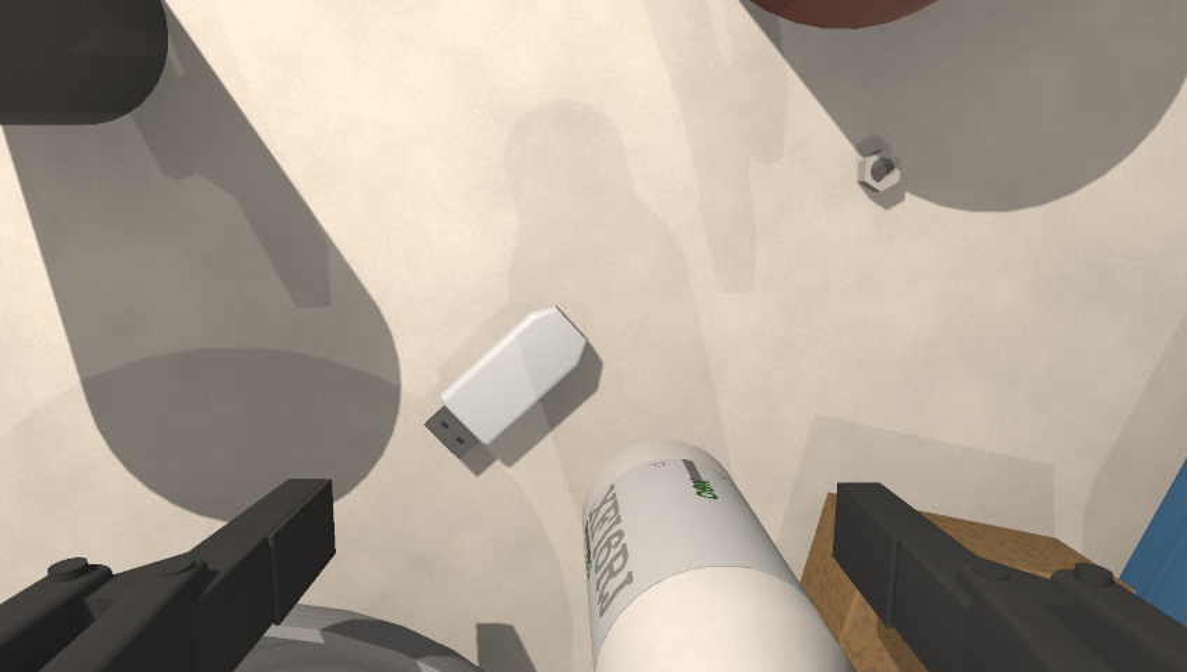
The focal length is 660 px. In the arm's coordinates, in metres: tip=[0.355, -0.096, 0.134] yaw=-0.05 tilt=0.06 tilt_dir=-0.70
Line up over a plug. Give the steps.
Plug: pixel (508, 380)
Where the gripper would land: (577, 431)
Offset right in the image ~ -0.019 m
Offset up in the image ~ 0.018 m
Image right, in the arm's axes = (cos(yaw), sin(yaw)) = (cos(-0.05), sin(-0.05)) = (0.999, -0.050)
Image up, in the arm's axes = (-sin(yaw), cos(yaw)) = (0.050, 0.999)
Move = offset right * image right + offset up * image up = -0.019 * (0.999, -0.050) + 0.018 * (0.050, 0.999) = (-0.018, 0.019) m
Target = tip + move = (0.355, -0.096) + (-0.018, 0.019) = (0.337, -0.077) m
Distance to move = sqrt((-0.018)**2 + 0.019**2) = 0.026 m
Lined up already (within 0.02 m)? 0.026 >= 0.02, so no
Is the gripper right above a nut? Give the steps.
Nut: pixel (890, 171)
Where the gripper would land: (577, 431)
Offset right in the image ~ 0.085 m
Offset up in the image ~ 0.074 m
Image right, in the arm's axes = (cos(yaw), sin(yaw)) = (cos(-0.05), sin(-0.05)) = (0.999, -0.050)
Image up, in the arm's axes = (-sin(yaw), cos(yaw)) = (0.050, 0.999)
Move = offset right * image right + offset up * image up = 0.085 * (0.999, -0.050) + 0.074 * (0.050, 0.999) = (0.089, 0.070) m
Target = tip + move = (0.355, -0.096) + (0.089, 0.070) = (0.444, -0.026) m
Distance to move = sqrt(0.089**2 + 0.070**2) = 0.113 m
Lined up (within 0.02 m)? 0.113 >= 0.02, so no
